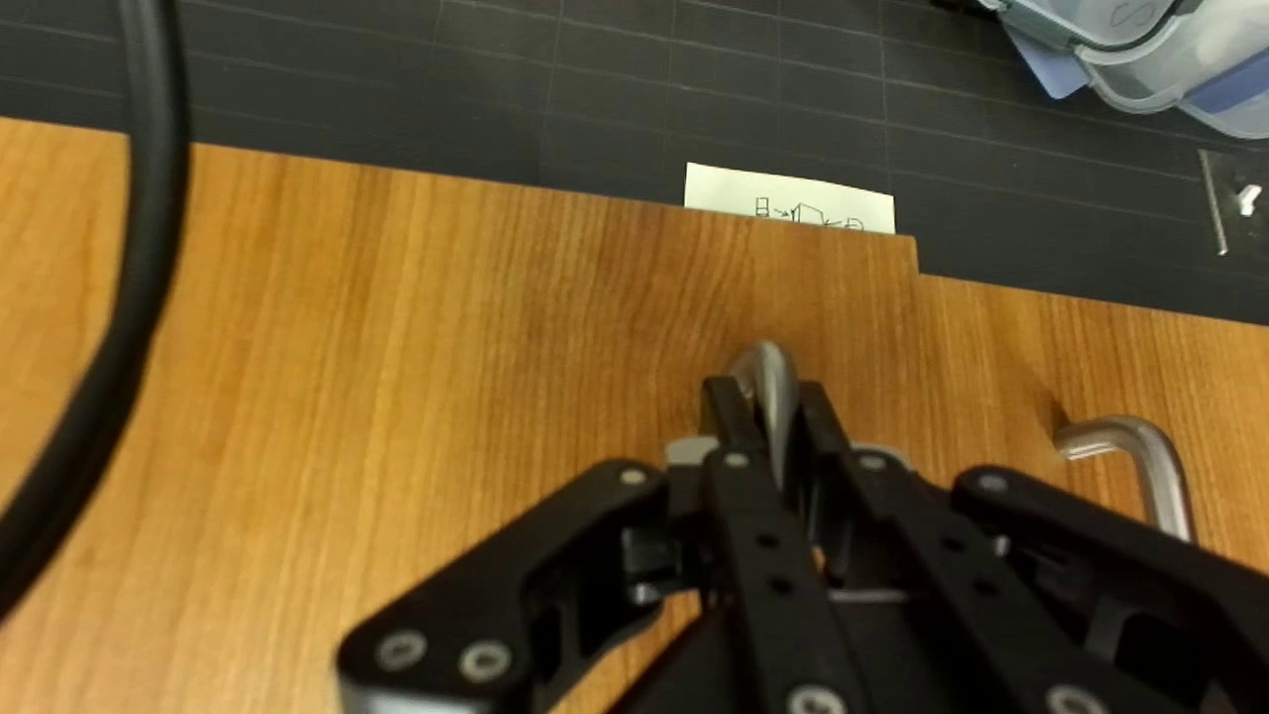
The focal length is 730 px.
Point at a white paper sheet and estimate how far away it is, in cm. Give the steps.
Location: (720, 189)
Endpoints: (685, 184), (893, 213)
Apparent size = √((893 − 685)² + (213 − 184)²) = 210 px
True size ≈ 18.3 cm
Distance = focal length × true size ÷ apparent size = 730 × 18.3 ÷ 210 = 63.6 cm
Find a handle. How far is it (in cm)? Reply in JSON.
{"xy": [1103, 434], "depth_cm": 20.7}
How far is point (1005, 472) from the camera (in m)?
0.121
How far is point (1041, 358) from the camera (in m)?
0.232
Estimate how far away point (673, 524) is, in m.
0.119
